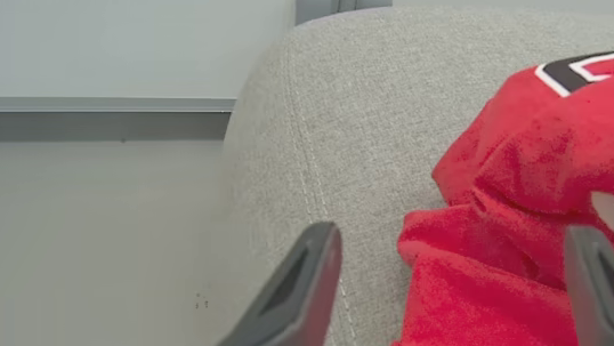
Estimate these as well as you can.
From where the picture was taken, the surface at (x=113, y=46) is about 67.8 centimetres away.
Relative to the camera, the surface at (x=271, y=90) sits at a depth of 36.0 centimetres.
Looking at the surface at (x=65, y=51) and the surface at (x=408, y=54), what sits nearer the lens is the surface at (x=408, y=54).
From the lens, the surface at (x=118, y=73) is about 70.2 centimetres away.
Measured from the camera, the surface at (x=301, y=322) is 9.0 centimetres away.
